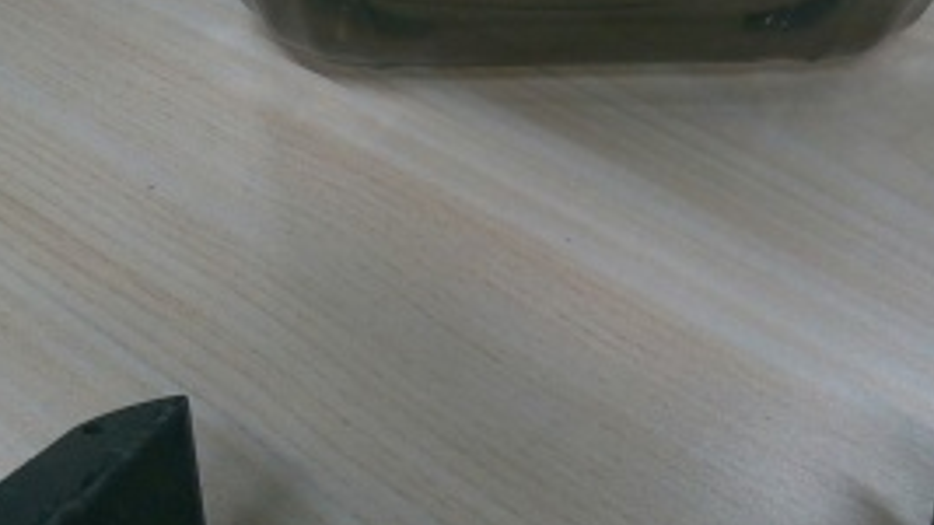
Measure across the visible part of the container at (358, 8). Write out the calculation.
Real size: about 12.3 cm
Edge pixels: (264, 10), (918, 10)
Apparent size = 918 - 264 = 654 px
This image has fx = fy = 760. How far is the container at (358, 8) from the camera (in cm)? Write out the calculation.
Depth = focal length * real size / apparent size = 760 * 12.3 / 654 = 14.3 cm
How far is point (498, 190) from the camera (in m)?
0.125
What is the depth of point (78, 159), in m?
0.128
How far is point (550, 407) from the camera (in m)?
0.107
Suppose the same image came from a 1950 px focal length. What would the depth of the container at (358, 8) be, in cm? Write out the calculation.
Depth = focal length * real size / apparent size = 1950 * 12.3 / 654 = 36.7 cm
